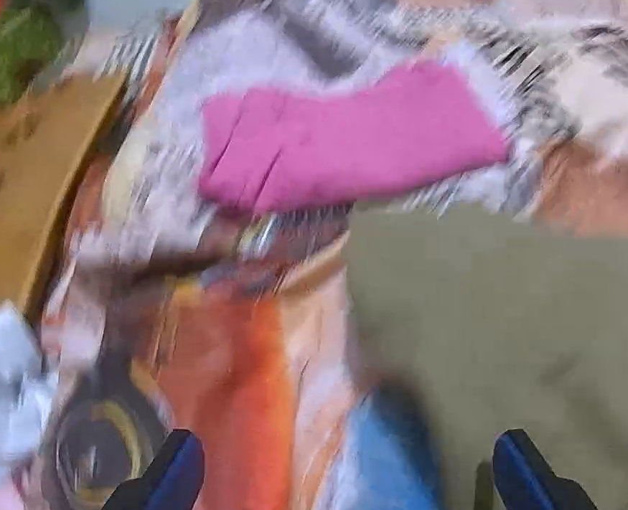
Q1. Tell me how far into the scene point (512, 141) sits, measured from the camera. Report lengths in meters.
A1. 0.294 meters.

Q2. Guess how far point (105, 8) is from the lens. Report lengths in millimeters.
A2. 1259 millimeters.

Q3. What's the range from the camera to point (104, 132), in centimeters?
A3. 53.5 centimeters.

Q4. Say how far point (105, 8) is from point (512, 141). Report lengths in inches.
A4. 60.5 inches.

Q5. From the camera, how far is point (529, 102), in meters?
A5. 0.310 meters.

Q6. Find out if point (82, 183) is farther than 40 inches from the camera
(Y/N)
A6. N.

